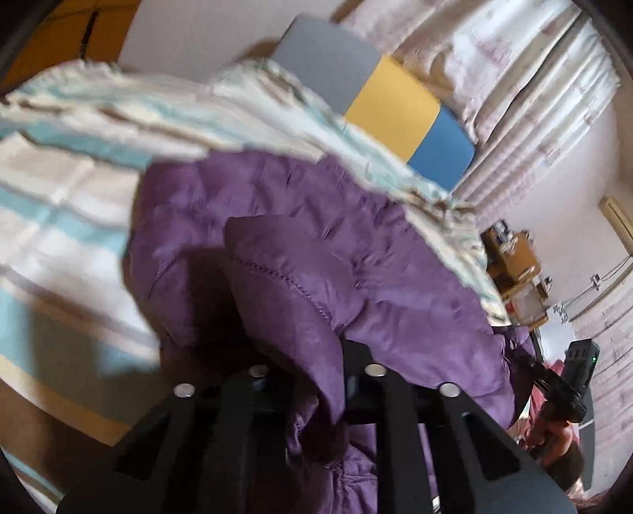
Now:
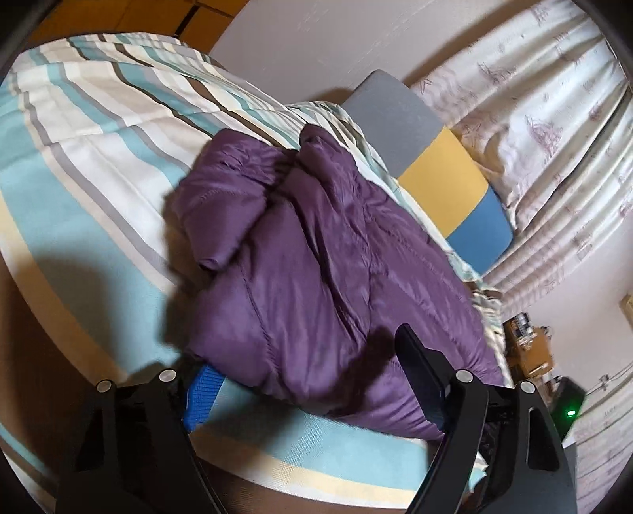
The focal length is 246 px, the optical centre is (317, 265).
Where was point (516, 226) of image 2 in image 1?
[477, 139]
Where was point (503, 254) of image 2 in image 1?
[468, 168]
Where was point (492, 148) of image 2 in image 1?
[438, 68]
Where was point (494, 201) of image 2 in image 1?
[449, 119]
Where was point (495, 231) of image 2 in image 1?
[455, 147]
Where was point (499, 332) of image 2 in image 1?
[478, 246]
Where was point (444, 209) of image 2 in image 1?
[399, 135]
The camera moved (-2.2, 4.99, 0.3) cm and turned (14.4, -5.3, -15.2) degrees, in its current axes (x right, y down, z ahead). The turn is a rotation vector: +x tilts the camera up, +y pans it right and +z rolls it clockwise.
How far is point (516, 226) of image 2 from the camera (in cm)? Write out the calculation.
Same point in image 1: (477, 139)
Lens distortion: too large to triangulate
Estimated depth ~ 106.1 cm
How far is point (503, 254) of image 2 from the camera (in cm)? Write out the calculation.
Same point in image 1: (468, 168)
Lens distortion: too large to triangulate
Estimated depth ~ 114.3 cm
